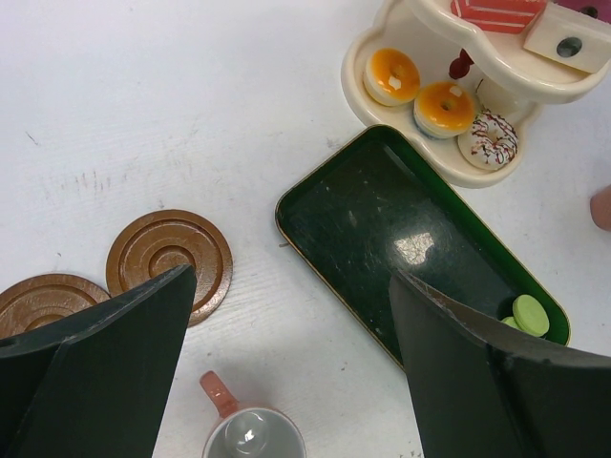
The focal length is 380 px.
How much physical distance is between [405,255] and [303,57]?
0.256 meters

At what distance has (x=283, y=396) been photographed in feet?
1.105

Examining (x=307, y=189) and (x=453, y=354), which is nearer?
(x=453, y=354)

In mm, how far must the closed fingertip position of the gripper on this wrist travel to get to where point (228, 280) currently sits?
208

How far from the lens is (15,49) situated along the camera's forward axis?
363 mm

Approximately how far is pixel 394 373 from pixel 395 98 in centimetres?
29.2

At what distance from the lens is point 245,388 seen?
0.331 meters

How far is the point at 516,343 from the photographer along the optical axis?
7.6 cm

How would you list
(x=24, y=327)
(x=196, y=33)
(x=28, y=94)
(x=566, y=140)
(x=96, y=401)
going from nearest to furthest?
(x=96, y=401) → (x=24, y=327) → (x=28, y=94) → (x=196, y=33) → (x=566, y=140)

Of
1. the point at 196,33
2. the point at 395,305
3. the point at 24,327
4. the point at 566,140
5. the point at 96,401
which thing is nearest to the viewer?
the point at 96,401

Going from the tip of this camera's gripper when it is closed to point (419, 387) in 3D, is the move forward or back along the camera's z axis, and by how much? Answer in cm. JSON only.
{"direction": "back", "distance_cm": 3.9}

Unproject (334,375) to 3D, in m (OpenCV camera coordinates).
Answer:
(0.029, 0.134, 0.352)

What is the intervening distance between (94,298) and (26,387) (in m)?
0.287

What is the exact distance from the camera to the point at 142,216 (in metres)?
0.341

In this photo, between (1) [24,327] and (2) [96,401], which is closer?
(2) [96,401]

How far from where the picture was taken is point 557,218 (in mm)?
463

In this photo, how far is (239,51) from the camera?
42.0cm

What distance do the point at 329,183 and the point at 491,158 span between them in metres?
0.190

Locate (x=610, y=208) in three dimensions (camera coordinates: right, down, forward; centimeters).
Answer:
(37.2, -3.0, 45.0)

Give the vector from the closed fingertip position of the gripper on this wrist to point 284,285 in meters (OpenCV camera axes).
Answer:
(-0.013, 0.033, 0.214)

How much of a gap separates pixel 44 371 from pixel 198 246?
287mm

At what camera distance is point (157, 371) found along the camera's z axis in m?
0.114

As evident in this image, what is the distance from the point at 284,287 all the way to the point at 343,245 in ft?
0.244

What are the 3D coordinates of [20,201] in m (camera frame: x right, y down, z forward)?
(-0.250, -0.028, 0.328)

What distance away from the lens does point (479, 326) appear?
0.087 metres

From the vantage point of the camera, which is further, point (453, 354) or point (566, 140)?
point (566, 140)

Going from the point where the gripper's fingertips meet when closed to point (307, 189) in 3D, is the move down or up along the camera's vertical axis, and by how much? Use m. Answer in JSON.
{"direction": "up", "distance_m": 0.062}
